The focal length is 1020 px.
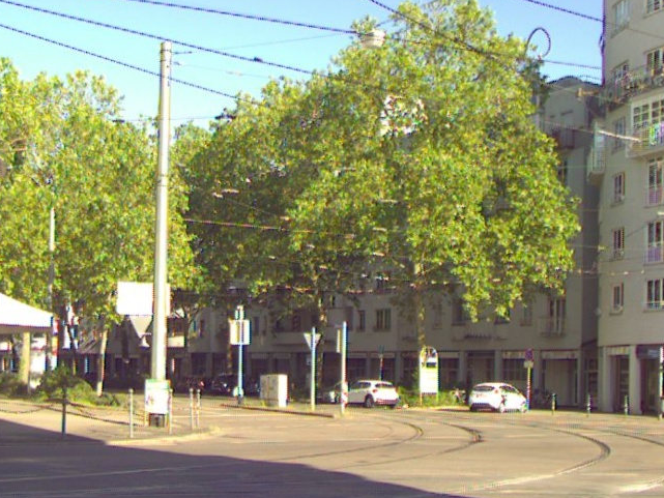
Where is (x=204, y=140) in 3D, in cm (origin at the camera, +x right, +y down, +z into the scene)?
(-876, -710, 6998)

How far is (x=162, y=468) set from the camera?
44.1ft

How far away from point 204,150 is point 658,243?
1196 inches

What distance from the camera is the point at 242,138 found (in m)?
67.8

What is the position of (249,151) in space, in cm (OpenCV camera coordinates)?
(-638, -700, 7746)

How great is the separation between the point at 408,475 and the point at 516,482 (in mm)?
1361

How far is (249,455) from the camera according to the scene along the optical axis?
16.5 meters

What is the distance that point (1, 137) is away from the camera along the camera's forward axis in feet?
81.6

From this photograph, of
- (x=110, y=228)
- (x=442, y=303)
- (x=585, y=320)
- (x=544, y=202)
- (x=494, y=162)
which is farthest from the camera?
(x=442, y=303)

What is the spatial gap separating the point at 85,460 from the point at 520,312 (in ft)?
187

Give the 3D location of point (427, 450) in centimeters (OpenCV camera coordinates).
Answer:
(170, 359, 1932)

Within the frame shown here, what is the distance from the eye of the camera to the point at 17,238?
4781 centimetres

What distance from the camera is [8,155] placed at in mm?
29040

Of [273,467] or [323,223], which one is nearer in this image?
[273,467]

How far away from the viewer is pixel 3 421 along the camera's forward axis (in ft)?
49.4

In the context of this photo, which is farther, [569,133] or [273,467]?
[569,133]

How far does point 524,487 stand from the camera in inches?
527

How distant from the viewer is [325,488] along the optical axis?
39.8 feet

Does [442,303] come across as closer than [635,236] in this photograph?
No

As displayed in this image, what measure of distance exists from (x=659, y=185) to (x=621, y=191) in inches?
105

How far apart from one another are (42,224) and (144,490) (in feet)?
131

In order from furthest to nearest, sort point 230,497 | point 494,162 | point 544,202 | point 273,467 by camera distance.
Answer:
point 494,162 → point 544,202 → point 273,467 → point 230,497

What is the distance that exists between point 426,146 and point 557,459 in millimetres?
34592
